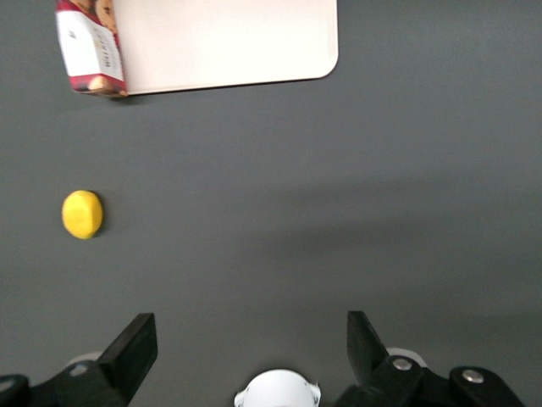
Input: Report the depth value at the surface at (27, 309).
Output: 613 mm.
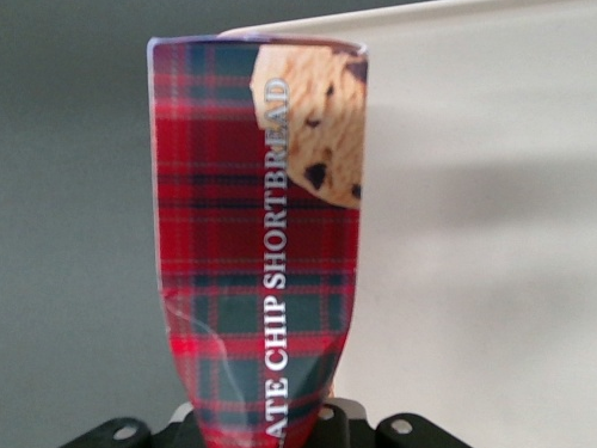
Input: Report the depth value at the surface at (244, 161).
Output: 84 mm.
